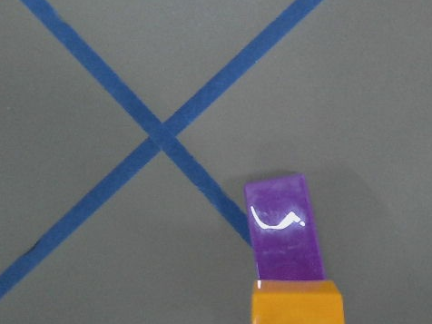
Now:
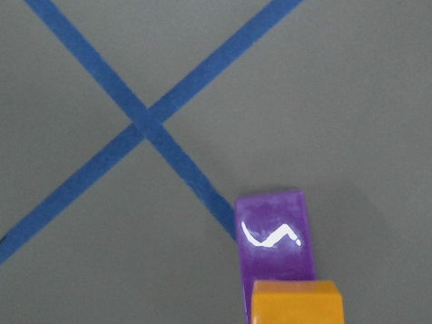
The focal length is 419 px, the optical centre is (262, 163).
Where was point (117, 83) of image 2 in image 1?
[134, 100]
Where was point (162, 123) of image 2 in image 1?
[176, 136]
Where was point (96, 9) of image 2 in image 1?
[113, 34]
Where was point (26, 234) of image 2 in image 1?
[57, 239]
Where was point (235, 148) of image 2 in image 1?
[243, 157]
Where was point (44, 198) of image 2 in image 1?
[71, 206]
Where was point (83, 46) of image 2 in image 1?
[102, 68]
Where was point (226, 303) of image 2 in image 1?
[238, 296]
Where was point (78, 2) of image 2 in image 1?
[96, 28]
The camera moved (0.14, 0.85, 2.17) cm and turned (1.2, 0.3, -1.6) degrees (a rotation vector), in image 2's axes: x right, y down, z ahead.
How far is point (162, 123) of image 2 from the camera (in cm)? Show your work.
Match in image 1: (176, 136)
Lens distortion: small
With the camera's turn undone = (176, 136) rotated by (-1.2, -0.3, 1.6) degrees = (174, 142)
Disparity in y = 142 - 123 = 19 px
Pixels from centre = 142 - 163 = -21 px
Depth = (focal length · move down - pixels from centre · move ahead) / disparity = (419 · 0.85 - (-21) · 2.17) / 19 = (356.15 - (-45.57)) / 19 = 401.72 / 19 = 21.1 cm
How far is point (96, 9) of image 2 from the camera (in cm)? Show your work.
Match in image 1: (113, 34)
Lens distortion: small
With the camera's turn undone = (113, 34) rotated by (-1.2, -0.3, 1.6) degrees = (115, 39)
Disparity in y = 39 - 9 = 30 px
Pixels from centre = 39 - 163 = -124 px
Depth = (focal length · move down - pixels from centre · move ahead) / disparity = (419 · 0.85 - (-124) · 2.17) / 30 = (356.15 - (-269.08)) / 30 = 625.23 / 30 = 20.8 cm
